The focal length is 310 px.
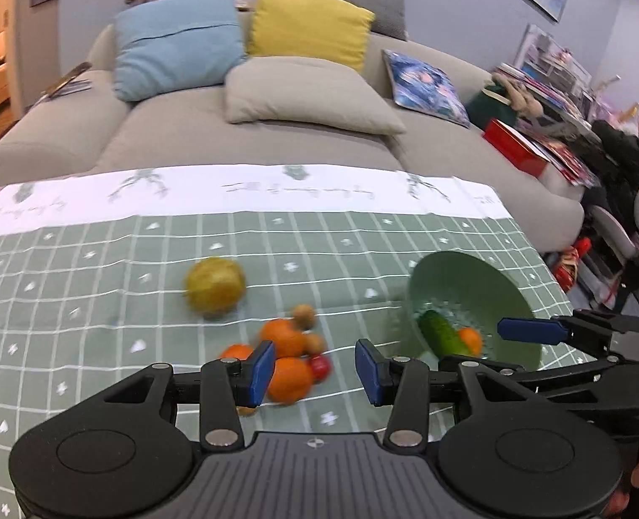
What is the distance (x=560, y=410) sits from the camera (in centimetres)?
5.6

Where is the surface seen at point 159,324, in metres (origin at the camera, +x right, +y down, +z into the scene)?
(-0.178, 0.071, 0.312)

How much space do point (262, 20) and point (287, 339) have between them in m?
1.068

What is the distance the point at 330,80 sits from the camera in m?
0.759

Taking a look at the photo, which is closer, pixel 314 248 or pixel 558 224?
pixel 314 248

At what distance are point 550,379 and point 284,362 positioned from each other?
0.226m

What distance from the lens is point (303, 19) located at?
85.4cm

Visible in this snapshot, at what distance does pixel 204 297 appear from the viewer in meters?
0.306

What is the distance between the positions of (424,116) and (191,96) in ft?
2.543

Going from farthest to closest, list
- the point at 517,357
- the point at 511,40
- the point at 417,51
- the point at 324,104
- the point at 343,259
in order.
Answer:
the point at 511,40, the point at 417,51, the point at 324,104, the point at 343,259, the point at 517,357

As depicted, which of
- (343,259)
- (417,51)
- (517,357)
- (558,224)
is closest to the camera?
(517,357)

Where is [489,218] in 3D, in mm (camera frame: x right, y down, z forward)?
(383, -94, 630)

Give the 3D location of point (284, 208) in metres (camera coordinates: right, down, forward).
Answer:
(-0.057, -0.083, 0.500)

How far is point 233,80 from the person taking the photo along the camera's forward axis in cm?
70.6

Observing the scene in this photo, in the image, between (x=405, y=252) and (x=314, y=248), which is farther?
(x=405, y=252)

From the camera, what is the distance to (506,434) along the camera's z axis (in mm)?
53

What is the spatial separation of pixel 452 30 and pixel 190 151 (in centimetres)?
146.7

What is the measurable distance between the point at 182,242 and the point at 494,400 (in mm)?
412

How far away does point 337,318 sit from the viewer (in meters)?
0.370

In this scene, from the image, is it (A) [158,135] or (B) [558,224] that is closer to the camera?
(A) [158,135]

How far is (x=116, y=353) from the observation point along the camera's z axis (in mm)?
272

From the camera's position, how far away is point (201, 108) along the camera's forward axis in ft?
2.326

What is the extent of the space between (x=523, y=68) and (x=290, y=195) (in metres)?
1.863
